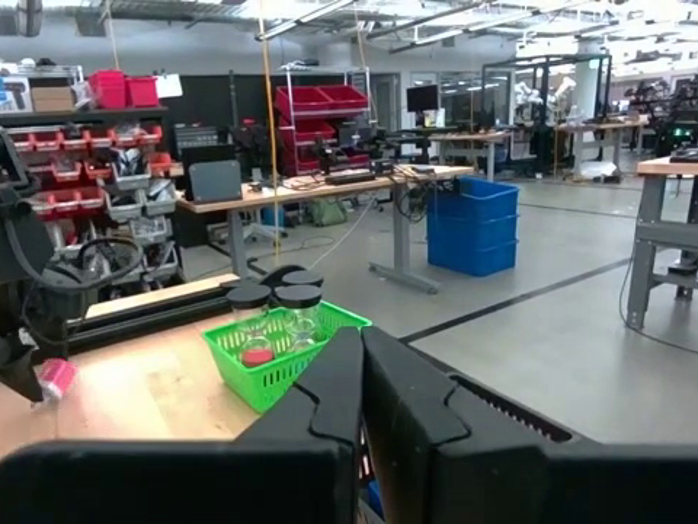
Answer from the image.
### which is nearer, the surface at x=250, y=368 or the surface at x=236, y=328
A) the surface at x=236, y=328
B) the surface at x=250, y=368
B) the surface at x=250, y=368

### I need to know: is the surface at x=658, y=347 over 3ft from the camera?
A) Yes
B) No
A) Yes

### Which is at a greater distance from the camera, the surface at x=599, y=56 or the surface at x=543, y=341?
A) the surface at x=599, y=56
B) the surface at x=543, y=341
A) the surface at x=599, y=56

### which is nearer, the surface at x=528, y=152 or the surface at x=249, y=38
A) the surface at x=528, y=152
B) the surface at x=249, y=38
B) the surface at x=249, y=38

